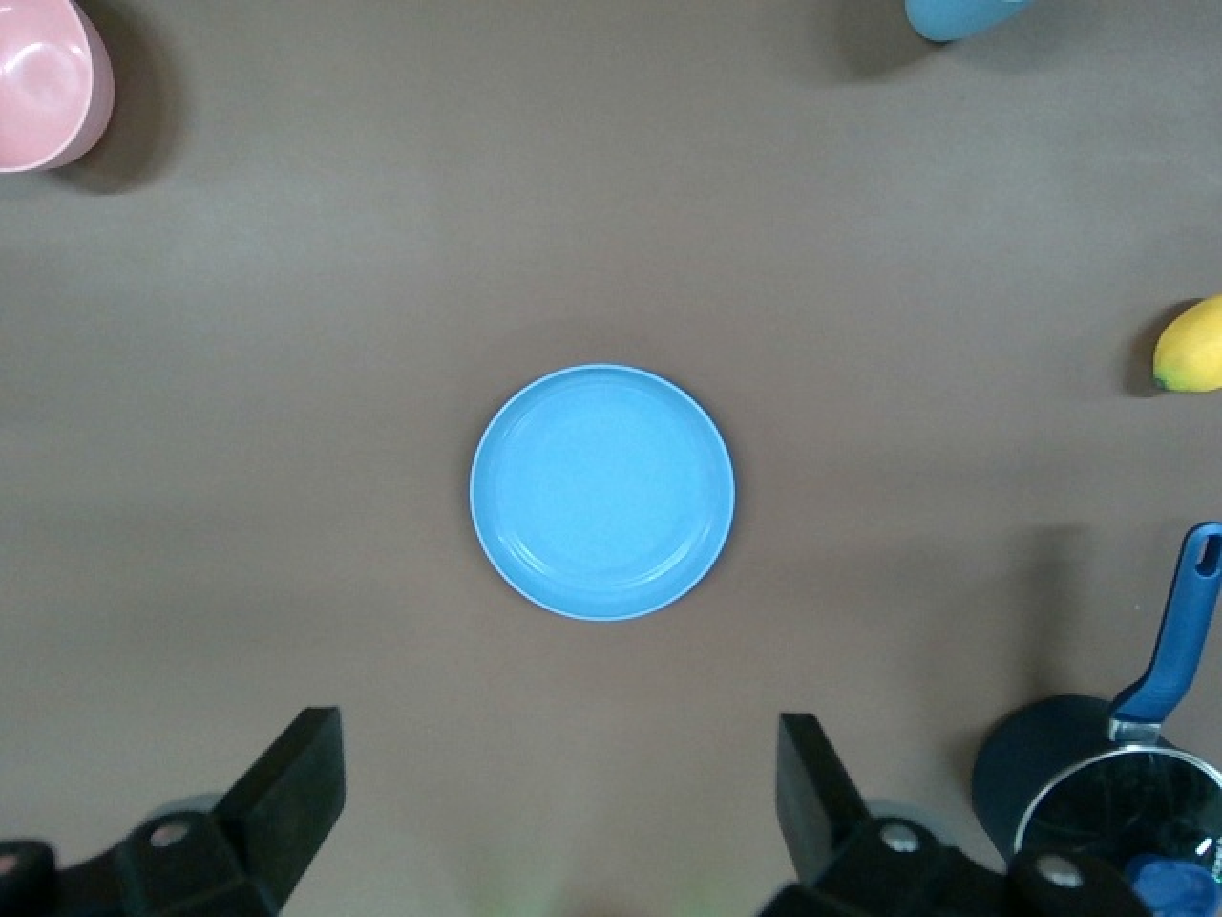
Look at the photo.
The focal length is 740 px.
For the blue plate, the width is 202 millimetres.
From the lens, the blue plate is about 573 millimetres away.
